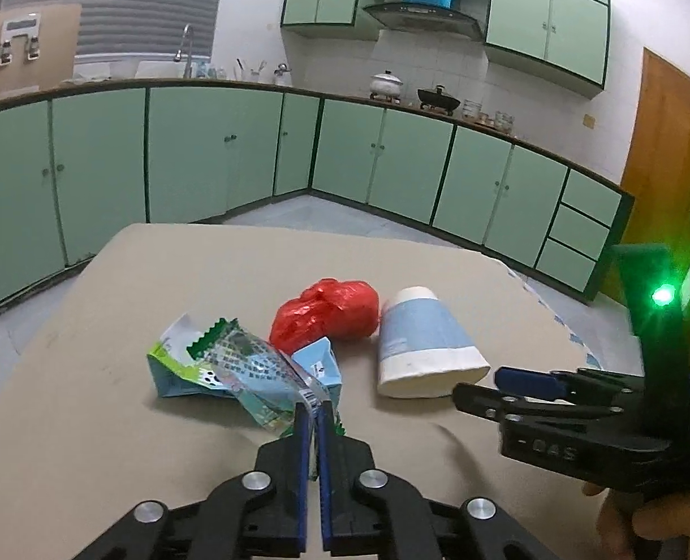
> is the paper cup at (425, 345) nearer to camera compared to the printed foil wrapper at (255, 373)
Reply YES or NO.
NO.
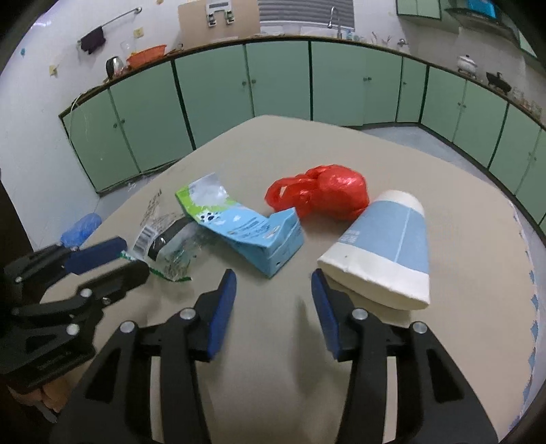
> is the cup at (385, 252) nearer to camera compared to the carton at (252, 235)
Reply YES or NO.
YES.
